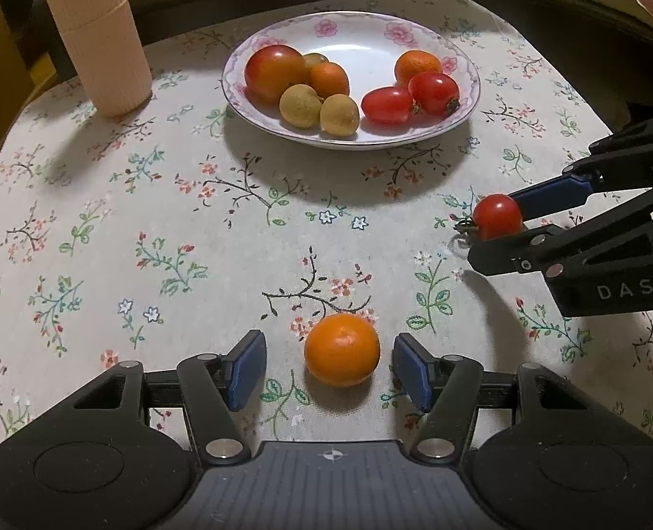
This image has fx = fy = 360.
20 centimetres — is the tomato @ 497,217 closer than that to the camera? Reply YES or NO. YES.
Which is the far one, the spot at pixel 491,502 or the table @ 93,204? table @ 93,204
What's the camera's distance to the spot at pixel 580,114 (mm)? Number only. 246
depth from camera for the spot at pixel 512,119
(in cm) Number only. 23.9
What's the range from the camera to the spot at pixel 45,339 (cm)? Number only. 15.8
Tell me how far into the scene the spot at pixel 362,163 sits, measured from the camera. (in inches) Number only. 8.5
